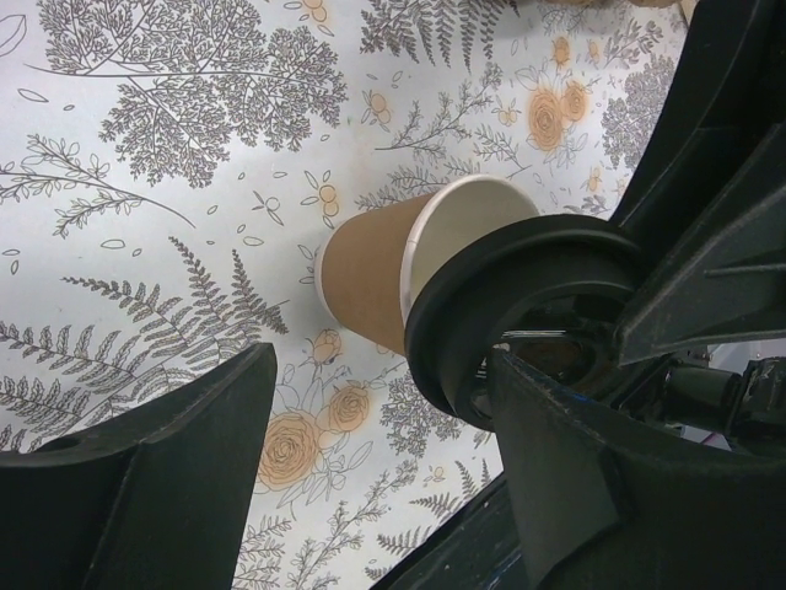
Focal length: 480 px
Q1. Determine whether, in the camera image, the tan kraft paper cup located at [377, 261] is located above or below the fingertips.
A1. Above

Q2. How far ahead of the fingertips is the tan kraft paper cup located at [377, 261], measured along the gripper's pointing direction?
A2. Approximately 0.049 meters

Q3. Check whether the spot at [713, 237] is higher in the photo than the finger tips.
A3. Yes

